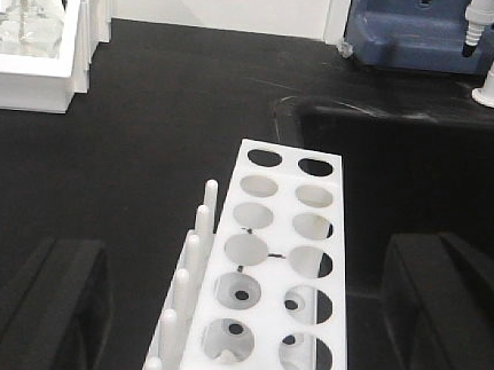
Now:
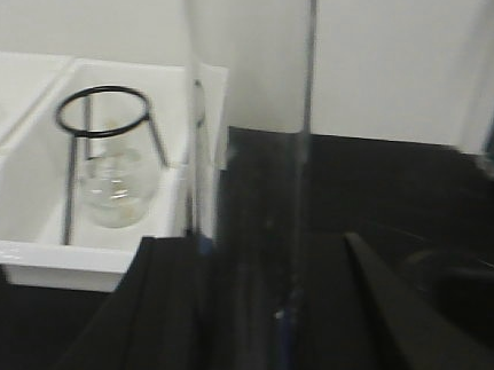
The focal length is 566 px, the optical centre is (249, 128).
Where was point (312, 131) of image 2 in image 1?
[202, 25]
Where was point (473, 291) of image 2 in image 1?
[325, 117]
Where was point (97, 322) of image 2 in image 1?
on the gripper
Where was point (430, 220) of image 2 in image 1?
[296, 79]
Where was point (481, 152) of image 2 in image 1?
[340, 41]
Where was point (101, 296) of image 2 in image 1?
[11, 111]
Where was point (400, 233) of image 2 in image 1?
[271, 85]
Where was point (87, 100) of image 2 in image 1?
out of view
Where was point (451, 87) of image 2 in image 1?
out of view
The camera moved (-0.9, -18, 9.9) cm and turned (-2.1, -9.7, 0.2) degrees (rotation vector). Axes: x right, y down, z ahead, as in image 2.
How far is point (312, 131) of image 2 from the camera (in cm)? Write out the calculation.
Same point in image 1: (202, 25)
Lens distortion: small
Without the rotation = (202, 25) rotated by (2.1, 9.7, -0.2) degrees = (298, 3)
Parallax in y = 3 − 131 = -128 px
Pixels from centre = 3 − 128 = -125 px
Depth = (focal length × move down − pixels from centre × move ahead) / parallax = (566 × (-18) − (-125) × 9.9) / (-128) = (-10188 − (-1237.5)) / (-128) = -8950.5 / (-128) = 69.9 cm
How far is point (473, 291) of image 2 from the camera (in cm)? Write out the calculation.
Same point in image 1: (325, 117)
Lens distortion: small
Without the rotation = (325, 117) rotated by (2.1, 9.7, -0.2) degrees = (426, 95)
Parallax in y = 95 − 291 = -196 px
Pixels from centre = 95 − 128 = -33 px
Depth = (focal length × move down − pixels from centre × move ahead) / parallax = (566 × (-18) − (-33) × 9.9) / (-196) = (-10188 − (-326.7)) / (-196) = -9861.3 / (-196) = 50.3 cm
